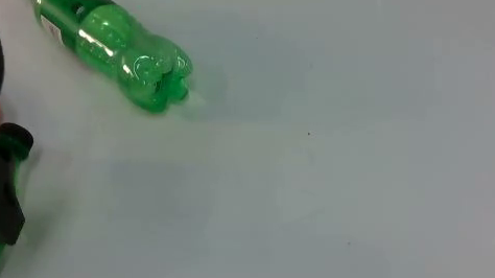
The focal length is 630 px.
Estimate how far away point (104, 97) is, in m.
0.572
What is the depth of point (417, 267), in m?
0.445
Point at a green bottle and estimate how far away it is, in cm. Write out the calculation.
Position in the image: (149, 67)
Opposite edges: (80, 58), (119, 6)
Apparent size = sqrt((119 - 80)**2 + (58 - 6)**2) = 65 px
Real size ~ 5.7 cm
Depth = focal length * real size / apparent size = 630 * 5.7 / 65 = 55.2 cm
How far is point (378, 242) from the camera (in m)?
0.459
